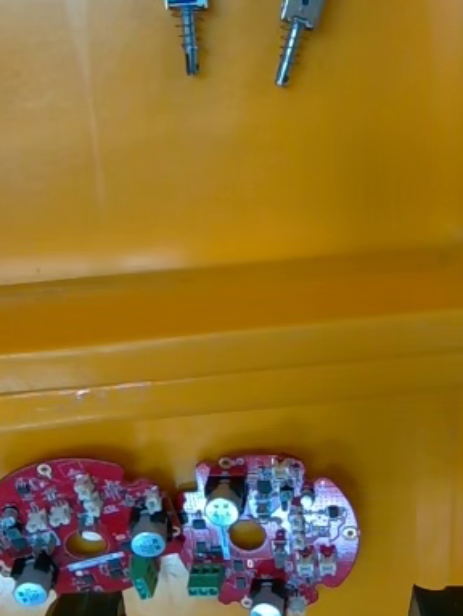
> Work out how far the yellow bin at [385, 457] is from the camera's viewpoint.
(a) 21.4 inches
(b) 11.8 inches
b
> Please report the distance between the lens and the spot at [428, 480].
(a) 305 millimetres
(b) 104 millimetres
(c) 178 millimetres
a
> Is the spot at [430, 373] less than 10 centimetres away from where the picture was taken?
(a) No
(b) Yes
a
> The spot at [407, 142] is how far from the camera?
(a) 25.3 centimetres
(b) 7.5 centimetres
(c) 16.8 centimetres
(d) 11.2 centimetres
a
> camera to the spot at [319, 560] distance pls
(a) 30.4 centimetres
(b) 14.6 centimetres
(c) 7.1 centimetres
a
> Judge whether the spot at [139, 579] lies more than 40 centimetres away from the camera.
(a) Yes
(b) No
b
